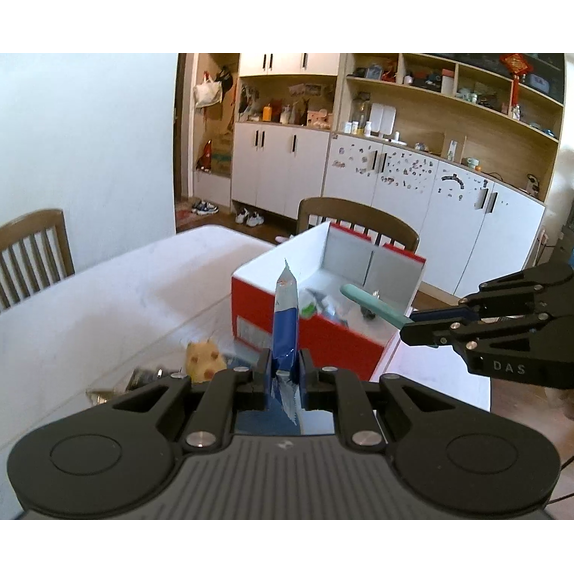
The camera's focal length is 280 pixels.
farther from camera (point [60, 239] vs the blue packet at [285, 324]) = point [60, 239]
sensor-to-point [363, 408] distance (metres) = 0.07
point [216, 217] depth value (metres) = 2.71
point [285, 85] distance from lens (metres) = 2.21
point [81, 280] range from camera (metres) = 0.50
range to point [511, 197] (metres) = 1.41
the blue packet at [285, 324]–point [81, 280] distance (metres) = 0.56
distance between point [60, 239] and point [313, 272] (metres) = 0.98
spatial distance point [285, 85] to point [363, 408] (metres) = 2.86
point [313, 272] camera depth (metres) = 0.61
